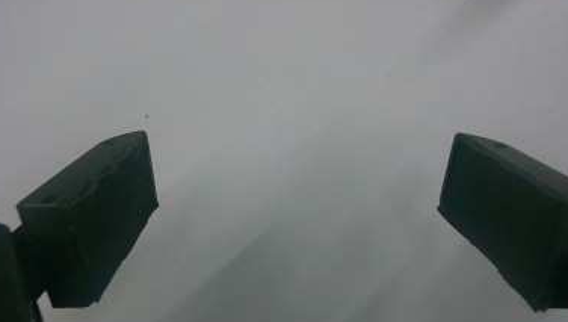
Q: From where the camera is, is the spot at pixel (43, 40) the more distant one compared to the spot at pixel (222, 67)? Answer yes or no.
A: Yes
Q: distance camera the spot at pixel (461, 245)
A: 117 mm
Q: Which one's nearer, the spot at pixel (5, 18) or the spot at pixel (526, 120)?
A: The spot at pixel (526, 120)
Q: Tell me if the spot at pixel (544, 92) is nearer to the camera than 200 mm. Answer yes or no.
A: Yes
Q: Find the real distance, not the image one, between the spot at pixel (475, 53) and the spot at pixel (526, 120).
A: 47 mm
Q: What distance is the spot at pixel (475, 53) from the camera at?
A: 172 mm
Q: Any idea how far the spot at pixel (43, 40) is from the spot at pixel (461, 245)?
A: 263 mm
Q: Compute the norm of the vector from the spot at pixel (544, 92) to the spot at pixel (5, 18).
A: 335 mm
